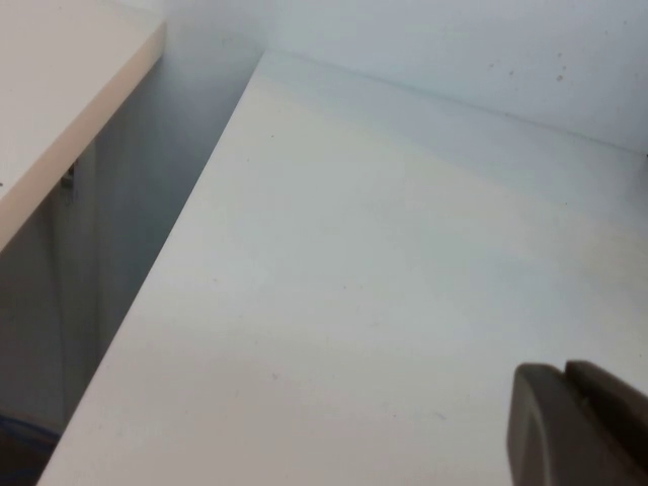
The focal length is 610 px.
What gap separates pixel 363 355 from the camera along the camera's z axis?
1.007 ft

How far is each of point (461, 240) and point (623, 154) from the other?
0.894 ft

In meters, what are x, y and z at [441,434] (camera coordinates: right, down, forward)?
(0.056, 0.085, 0.284)

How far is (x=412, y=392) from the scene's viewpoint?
29.8cm

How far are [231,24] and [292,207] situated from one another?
242 mm

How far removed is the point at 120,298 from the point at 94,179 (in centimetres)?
24.1

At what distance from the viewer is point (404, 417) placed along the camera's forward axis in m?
0.285

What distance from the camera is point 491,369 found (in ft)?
1.063

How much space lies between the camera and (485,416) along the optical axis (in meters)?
0.298

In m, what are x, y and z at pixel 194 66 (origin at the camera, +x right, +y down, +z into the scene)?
(-0.116, -0.172, 0.571)

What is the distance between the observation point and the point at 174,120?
2.000ft

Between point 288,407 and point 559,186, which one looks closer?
point 288,407

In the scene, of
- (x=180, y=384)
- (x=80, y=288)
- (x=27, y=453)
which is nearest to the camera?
(x=180, y=384)

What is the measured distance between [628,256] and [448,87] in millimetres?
226

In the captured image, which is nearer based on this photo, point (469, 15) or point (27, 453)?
point (469, 15)

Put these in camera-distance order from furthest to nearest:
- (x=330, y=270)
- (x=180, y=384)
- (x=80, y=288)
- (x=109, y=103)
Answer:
1. (x=80, y=288)
2. (x=109, y=103)
3. (x=330, y=270)
4. (x=180, y=384)

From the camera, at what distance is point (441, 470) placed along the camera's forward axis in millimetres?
269

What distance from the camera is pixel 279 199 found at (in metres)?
0.389

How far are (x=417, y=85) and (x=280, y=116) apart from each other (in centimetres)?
16.6

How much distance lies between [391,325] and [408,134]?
0.226 meters

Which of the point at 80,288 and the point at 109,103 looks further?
the point at 80,288

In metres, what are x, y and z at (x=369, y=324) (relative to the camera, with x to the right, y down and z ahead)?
(0.026, 0.039, 0.325)

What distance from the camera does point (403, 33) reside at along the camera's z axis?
21.32 inches
